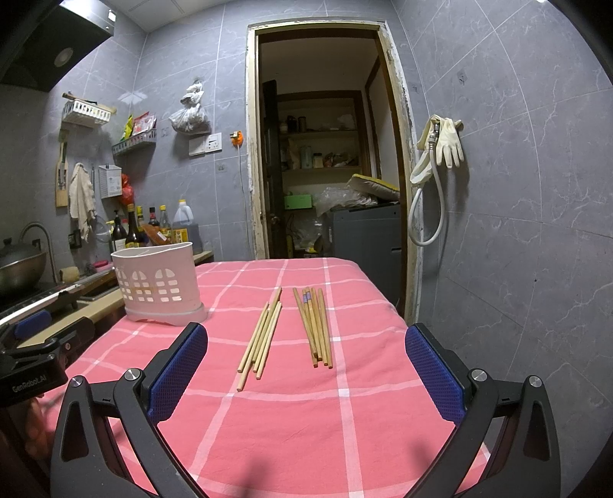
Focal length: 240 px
[request] Which is closest to the camera between the spot at pixel (374,184) and the spot at pixel (273,408)?
[reply] The spot at pixel (273,408) is nearer.
[request] How far does the spot at pixel (391,145) lie from the point of view of this shot, in cm? A rough figure will do.
[reply] 155cm, roughly.
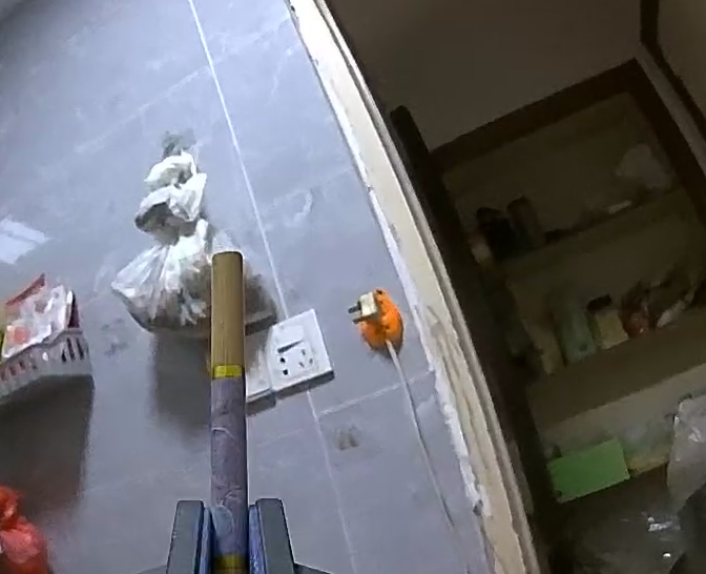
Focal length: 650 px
[request] Which is closest to the camera between the spot at pixel (541,551) and the spot at pixel (118,193)?
[reply] The spot at pixel (541,551) is nearer.
[request] How far does the spot at pixel (147,553) lie from the point of view of this shot, in cm? A rough figure will do.
[reply] 84cm, roughly.
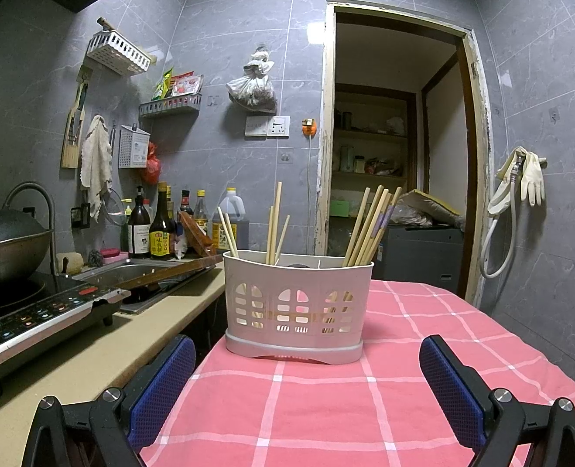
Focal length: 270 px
[request] Which is closest to the camera between the spot at pixel (376,165) and the spot at pixel (457,428)?
[reply] The spot at pixel (457,428) is nearer.
[request] How far does the spot at pixel (107,167) lie from the point of view of this shot, in cm? A rough figure will do.
[reply] 72cm, roughly.
